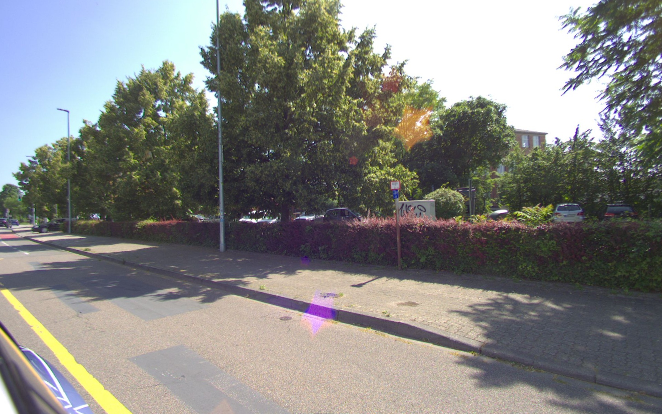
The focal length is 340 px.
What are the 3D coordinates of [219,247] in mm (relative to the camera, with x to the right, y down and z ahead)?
(-4033, 1547, 12990)

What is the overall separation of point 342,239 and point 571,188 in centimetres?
2493

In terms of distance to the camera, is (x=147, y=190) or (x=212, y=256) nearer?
(x=212, y=256)

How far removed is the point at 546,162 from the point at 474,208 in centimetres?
1581

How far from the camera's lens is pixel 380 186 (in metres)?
11.8

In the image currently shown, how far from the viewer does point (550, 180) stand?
26418 millimetres

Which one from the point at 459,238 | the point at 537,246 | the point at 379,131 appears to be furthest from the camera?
the point at 379,131

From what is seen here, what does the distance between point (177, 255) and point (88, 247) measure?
8.04m

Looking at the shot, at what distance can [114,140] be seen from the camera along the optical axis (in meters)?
20.6

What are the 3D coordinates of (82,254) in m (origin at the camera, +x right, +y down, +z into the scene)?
(-10.15, 1.98, 14.34)

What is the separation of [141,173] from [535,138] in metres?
59.4

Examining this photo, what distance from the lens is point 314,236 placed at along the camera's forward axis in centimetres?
974

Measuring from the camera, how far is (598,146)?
23.8m

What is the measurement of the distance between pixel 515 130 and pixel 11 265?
85.7 feet

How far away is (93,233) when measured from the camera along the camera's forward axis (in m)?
24.7

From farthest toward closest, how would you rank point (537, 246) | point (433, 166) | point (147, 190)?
1. point (147, 190)
2. point (433, 166)
3. point (537, 246)

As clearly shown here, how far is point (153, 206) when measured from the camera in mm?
20095

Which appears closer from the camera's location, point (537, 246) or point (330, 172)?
point (537, 246)

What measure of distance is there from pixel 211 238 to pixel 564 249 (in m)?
11.4

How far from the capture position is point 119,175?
20733mm

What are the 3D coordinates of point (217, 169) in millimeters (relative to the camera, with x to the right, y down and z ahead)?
(-4244, -1393, 13489)

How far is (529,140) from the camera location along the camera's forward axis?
184 feet

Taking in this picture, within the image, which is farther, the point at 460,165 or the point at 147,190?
the point at 147,190
